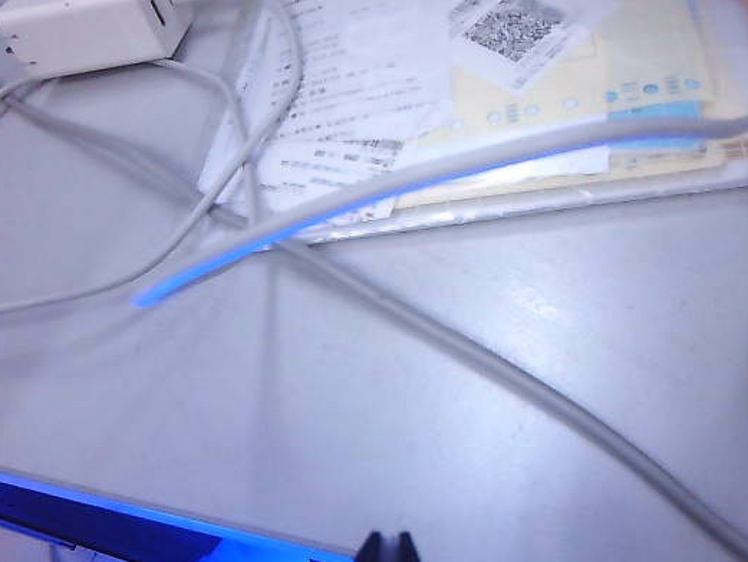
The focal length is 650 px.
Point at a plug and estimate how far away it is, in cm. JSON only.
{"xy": [101, 16], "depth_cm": 27.9}
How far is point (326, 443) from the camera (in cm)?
18.1
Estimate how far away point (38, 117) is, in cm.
29.3
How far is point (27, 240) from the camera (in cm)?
25.0
